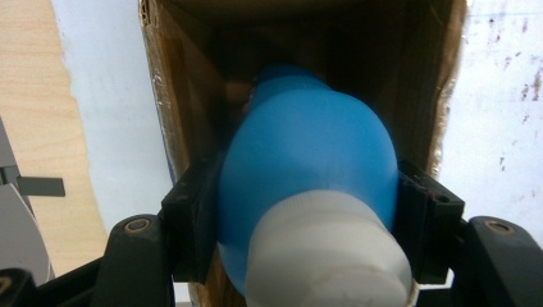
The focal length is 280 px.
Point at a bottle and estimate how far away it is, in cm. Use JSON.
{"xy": [307, 159], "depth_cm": 7.5}
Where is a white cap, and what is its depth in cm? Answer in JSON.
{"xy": [327, 256], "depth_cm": 5.2}
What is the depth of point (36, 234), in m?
0.33
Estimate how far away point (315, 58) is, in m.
0.26
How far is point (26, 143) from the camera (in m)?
0.28
